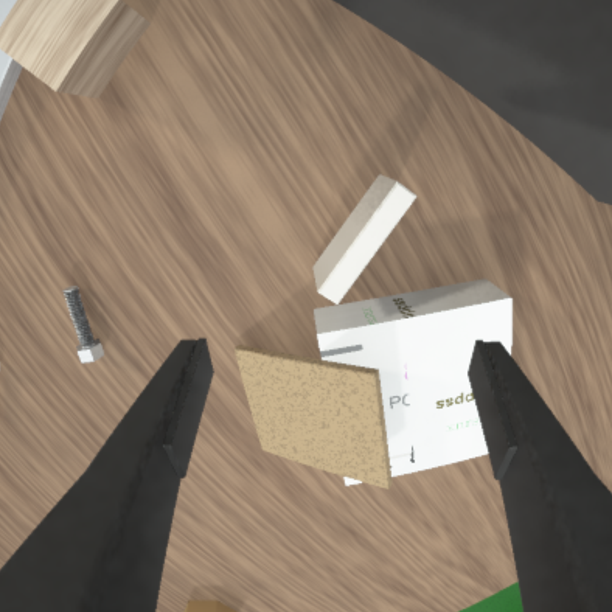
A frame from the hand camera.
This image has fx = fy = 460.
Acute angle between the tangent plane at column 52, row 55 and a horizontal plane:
0 degrees
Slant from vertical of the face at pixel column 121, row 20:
0 degrees
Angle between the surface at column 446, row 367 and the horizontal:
0 degrees
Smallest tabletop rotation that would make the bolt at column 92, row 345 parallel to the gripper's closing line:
82 degrees
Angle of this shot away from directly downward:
21 degrees
